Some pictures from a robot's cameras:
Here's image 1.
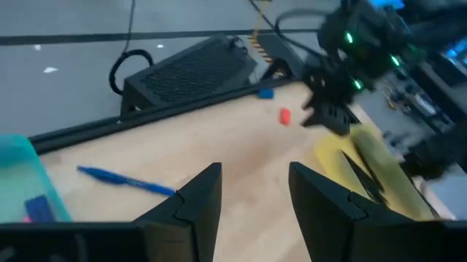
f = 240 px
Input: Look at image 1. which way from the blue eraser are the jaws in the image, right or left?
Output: right
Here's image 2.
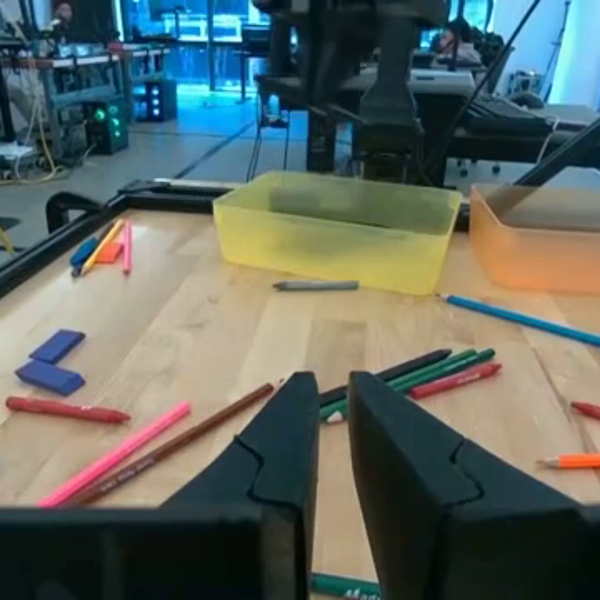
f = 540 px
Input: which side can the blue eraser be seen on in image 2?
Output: left
